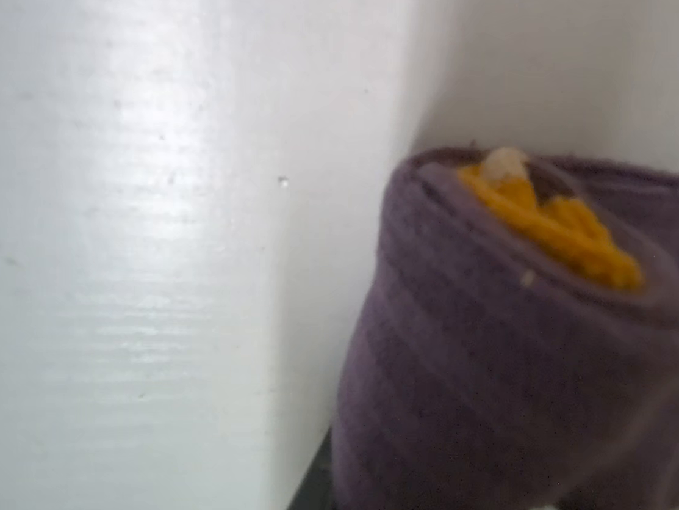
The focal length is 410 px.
What's the depth to the surface at (614, 198) (cm)? Tell me briefly. Its depth is about 7.9 centimeters.
Distance from camera to the surface at (284, 375): does it exceed 19 centimeters? (Y/N) N
From this vantage point, how far off is the surface at (2, 29) (cm)? Tell me briefly. Around 6.8 centimeters.
Is the surface at (650, 13) at less than 10 centimeters from the camera? (Y/N) Y
